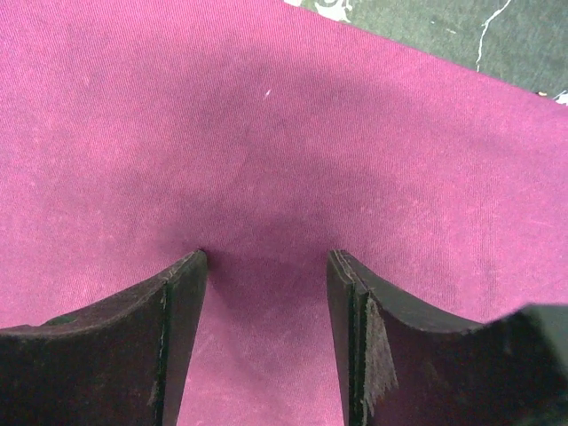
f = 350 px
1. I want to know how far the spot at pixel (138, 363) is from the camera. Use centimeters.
Around 7.5 cm.
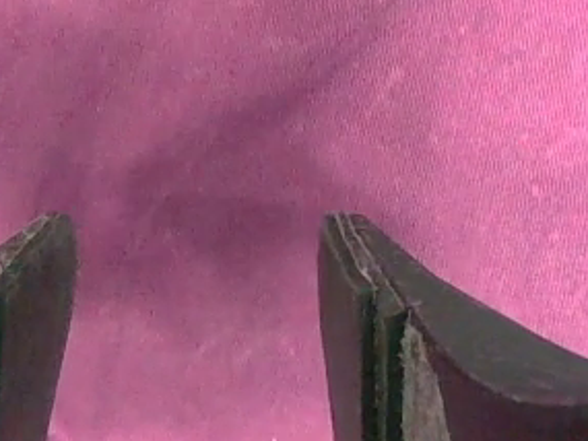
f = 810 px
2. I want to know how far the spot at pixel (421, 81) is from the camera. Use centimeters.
Around 15.7 cm.
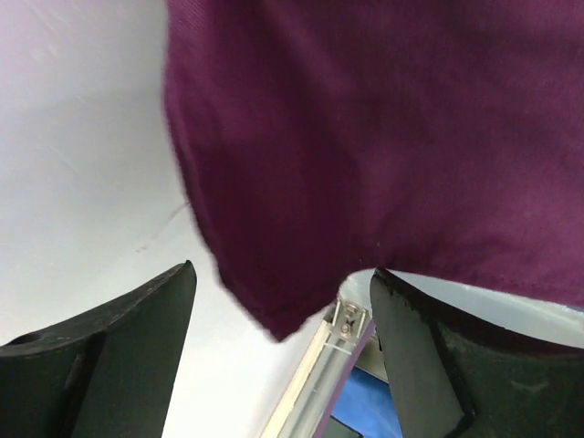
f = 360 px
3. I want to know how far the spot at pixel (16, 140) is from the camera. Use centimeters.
Around 10.7 cm.
